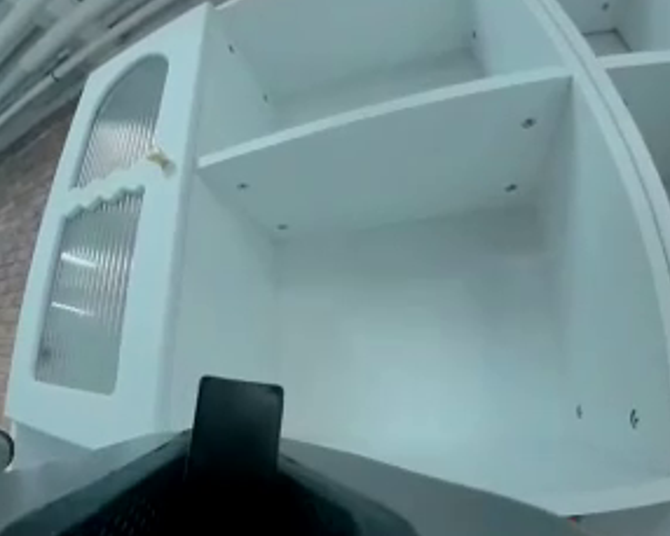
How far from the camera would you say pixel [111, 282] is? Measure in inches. 13.5 inches
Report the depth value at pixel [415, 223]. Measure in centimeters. 52.7 centimeters
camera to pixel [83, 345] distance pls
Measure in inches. 12.9 inches
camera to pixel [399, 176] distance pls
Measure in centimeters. 41.4 centimeters
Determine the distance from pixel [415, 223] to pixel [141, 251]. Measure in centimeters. 37.5 centimeters
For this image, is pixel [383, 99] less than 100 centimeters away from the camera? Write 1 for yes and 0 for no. 1
